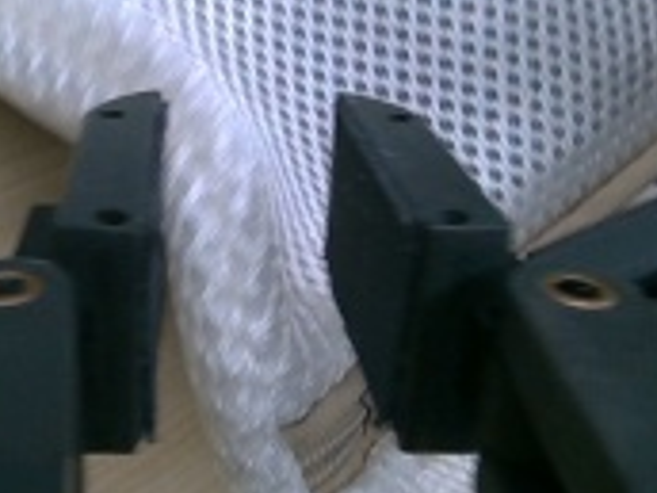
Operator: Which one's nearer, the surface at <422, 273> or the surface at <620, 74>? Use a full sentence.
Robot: Of the surface at <422, 273> and the surface at <620, 74>, the lower depth value goes to the surface at <422, 273>.
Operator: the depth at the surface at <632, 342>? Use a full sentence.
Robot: The surface at <632, 342> is at a depth of 7.1cm.
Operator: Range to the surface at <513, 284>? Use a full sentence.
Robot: The depth of the surface at <513, 284> is 7.8cm.
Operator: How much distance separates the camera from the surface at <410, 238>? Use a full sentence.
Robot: The camera sees the surface at <410, 238> at a depth of 8.2cm.
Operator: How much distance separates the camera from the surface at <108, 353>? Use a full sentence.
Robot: The depth of the surface at <108, 353> is 8.1cm.
